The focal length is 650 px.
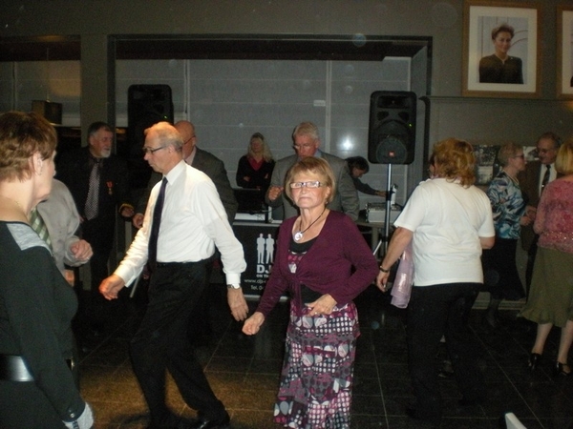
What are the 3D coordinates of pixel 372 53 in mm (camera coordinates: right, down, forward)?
(1285, -2393, 9594)

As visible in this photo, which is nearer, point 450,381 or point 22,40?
point 450,381

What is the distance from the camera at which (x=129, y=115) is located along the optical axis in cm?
689

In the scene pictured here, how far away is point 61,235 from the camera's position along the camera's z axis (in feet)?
11.7

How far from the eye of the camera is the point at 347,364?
294 centimetres

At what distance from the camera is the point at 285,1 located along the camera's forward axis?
658 cm

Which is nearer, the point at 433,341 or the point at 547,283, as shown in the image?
the point at 433,341

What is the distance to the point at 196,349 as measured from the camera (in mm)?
5125

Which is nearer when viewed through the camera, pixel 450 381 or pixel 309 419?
pixel 309 419

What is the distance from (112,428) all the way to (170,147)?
1.62 metres

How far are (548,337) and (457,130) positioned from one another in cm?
226

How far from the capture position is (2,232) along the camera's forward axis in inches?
64.1

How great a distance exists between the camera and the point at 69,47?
9.43 metres

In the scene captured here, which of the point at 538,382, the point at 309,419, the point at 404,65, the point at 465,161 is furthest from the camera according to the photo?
the point at 404,65

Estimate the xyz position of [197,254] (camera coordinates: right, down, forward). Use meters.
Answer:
(-0.46, 0.20, 3.31)

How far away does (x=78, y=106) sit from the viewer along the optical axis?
1091 centimetres

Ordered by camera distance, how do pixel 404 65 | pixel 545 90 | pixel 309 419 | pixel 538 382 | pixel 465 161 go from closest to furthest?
pixel 309 419 → pixel 465 161 → pixel 538 382 → pixel 545 90 → pixel 404 65

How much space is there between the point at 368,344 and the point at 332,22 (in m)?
3.30

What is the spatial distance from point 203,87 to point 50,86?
2.69 metres

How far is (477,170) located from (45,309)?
18.4ft

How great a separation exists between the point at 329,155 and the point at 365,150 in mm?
5765

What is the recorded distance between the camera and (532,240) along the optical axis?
5578 mm

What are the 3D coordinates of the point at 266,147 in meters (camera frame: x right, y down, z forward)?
(-0.30, -1.03, 9.90)
